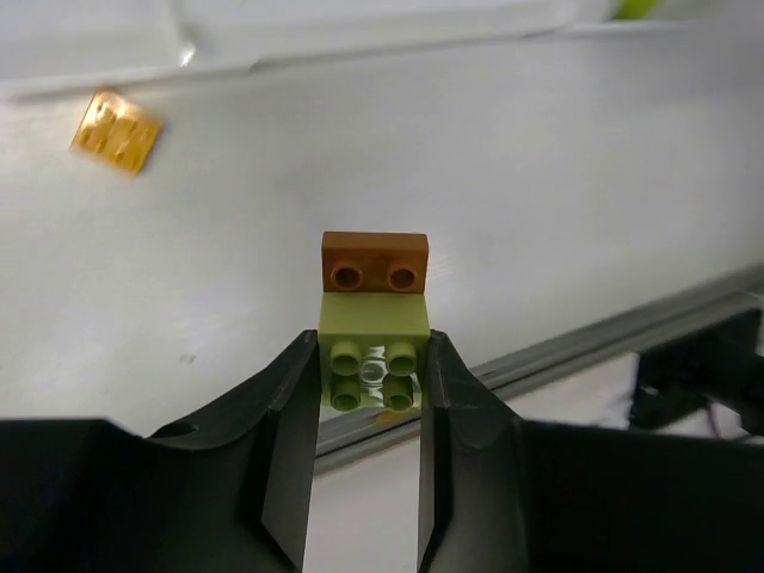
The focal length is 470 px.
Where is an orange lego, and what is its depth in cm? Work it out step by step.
Location: (362, 262)
Endpoints: (322, 261), (426, 263)
Span in the image = sqrt((426 - 322)^2 + (263 - 261)^2) = 104 px
Physical span ≈ 3.1 cm
Distance from the camera = focal length * physical span / span in the image = 470 * 3.1 / 104 = 14.0 cm
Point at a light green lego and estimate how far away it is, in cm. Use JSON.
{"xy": [373, 333], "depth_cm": 13.0}
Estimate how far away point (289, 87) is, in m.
0.272
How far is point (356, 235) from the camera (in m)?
0.142
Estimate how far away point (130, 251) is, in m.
0.268
